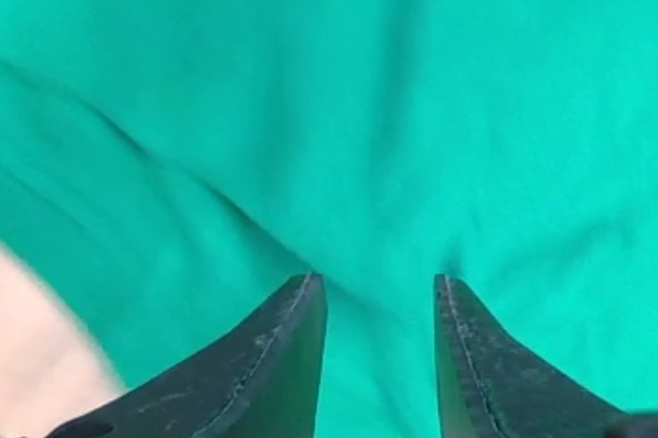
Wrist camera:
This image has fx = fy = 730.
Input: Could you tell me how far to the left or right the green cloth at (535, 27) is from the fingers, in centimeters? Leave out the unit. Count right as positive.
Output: 4.8
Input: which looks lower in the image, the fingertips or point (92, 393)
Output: point (92, 393)
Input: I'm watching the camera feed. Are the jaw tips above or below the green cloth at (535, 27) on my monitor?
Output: below
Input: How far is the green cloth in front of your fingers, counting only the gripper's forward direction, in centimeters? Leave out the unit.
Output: 11.2
